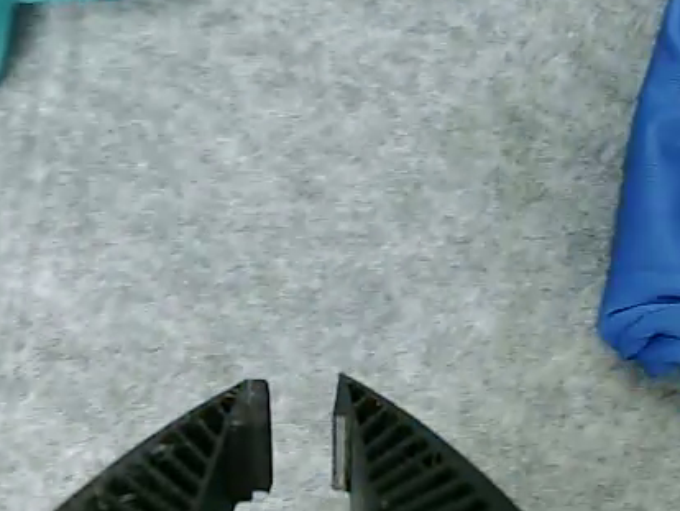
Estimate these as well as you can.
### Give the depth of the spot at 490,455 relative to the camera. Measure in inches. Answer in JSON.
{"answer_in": 10.9}

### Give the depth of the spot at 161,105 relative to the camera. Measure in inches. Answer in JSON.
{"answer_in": 9.7}

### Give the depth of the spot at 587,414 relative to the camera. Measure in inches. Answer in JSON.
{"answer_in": 10.8}

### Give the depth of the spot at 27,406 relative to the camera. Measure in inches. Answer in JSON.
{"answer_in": 10.3}

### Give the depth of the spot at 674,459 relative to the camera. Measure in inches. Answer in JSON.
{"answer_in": 11.0}

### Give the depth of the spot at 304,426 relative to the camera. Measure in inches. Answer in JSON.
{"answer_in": 10.6}

